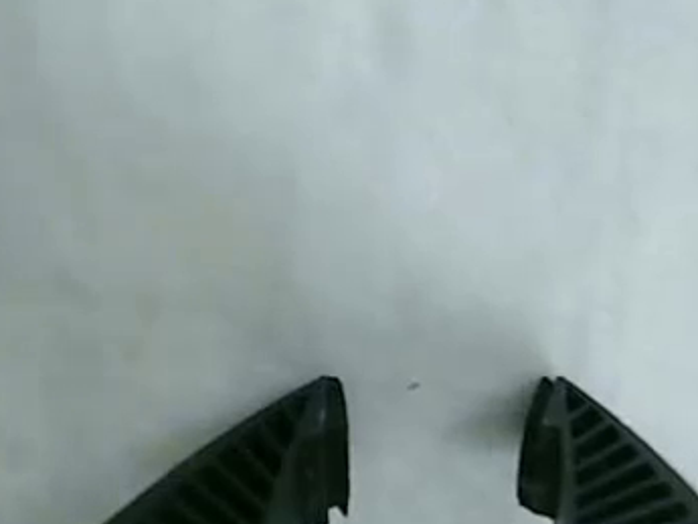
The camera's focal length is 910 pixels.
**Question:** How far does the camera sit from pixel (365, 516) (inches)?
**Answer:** 5.3 inches.

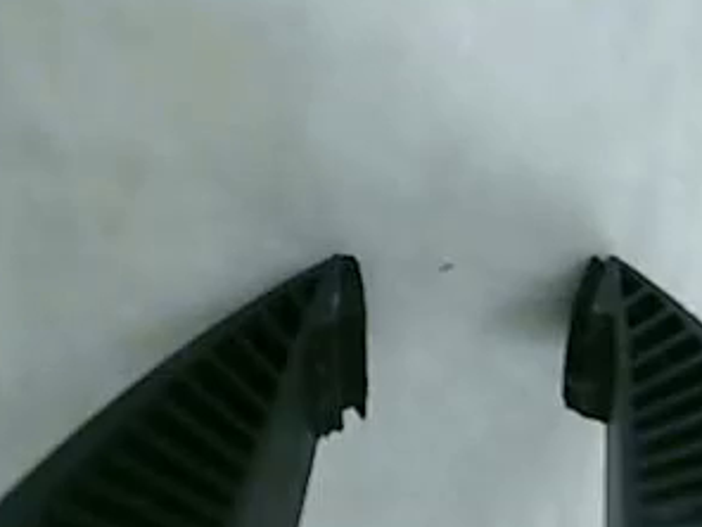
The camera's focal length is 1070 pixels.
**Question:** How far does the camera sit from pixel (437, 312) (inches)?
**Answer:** 5.1 inches.

